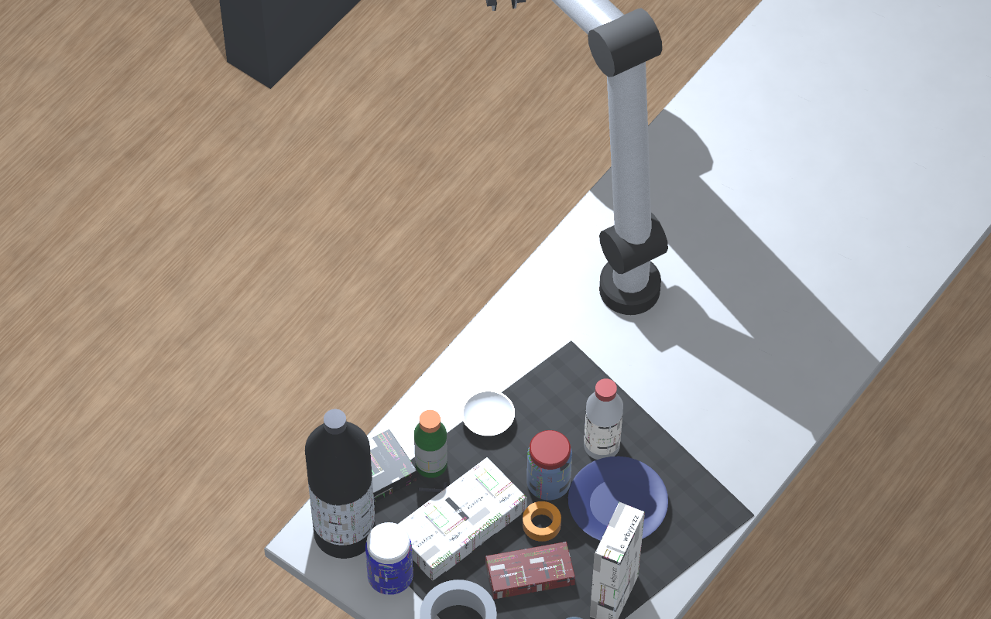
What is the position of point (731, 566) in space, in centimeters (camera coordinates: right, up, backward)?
(39.8, -43.4, -460.1)

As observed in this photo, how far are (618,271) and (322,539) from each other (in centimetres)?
59.1

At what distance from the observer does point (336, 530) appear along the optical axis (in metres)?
3.774

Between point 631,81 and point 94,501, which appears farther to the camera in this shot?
point 94,501

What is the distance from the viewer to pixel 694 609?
14.950 ft

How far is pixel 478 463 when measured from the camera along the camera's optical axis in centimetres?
388.3

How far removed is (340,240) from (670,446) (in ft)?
3.919

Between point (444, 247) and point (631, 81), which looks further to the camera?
point (444, 247)

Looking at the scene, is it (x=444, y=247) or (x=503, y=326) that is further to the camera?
(x=444, y=247)

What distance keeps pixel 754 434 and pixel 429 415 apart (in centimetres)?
48.9

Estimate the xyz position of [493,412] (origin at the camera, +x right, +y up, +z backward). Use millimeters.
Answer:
(-3, -149, -3971)

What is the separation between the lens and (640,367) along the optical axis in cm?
402.1

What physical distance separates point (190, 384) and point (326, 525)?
1078mm

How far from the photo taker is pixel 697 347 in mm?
4040

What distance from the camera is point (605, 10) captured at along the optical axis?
12.087ft

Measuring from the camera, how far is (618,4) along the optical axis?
5.269 m

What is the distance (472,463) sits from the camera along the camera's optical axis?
392.8 centimetres
